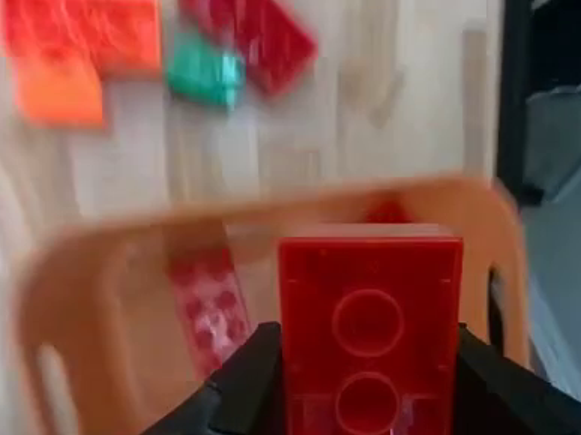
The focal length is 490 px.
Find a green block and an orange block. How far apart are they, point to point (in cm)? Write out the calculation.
Green block: at (206, 69), depth ≈ 21.5 cm
Orange block: at (59, 83), depth ≈ 20.1 cm
Difference in the image plane ≈ 5.9 cm
Depth difference = 21.5 - 20.1 = 1.4 cm
Distance = √(difference in the image plane² + depth difference²) = √(5.9² + 1.4²) = 6.1 cm
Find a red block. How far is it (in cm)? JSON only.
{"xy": [370, 276], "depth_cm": 8.0}
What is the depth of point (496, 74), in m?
0.280
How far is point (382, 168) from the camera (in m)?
0.273
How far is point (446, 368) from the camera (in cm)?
8.6
